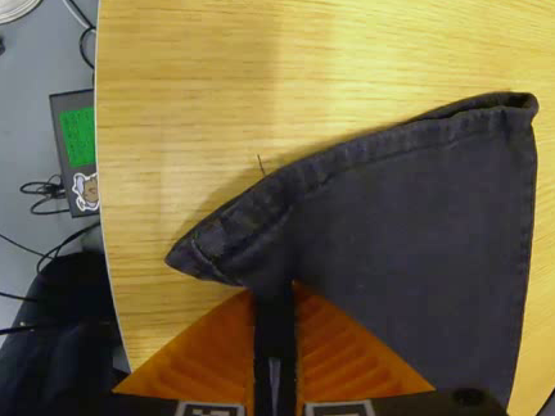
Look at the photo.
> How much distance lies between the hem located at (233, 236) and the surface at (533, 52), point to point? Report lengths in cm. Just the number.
18
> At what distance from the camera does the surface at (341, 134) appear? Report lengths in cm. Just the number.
14
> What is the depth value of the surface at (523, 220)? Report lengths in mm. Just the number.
183
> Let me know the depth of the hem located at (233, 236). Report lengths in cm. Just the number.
13
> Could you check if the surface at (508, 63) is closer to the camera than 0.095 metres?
No
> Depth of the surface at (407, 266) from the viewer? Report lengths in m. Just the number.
0.16
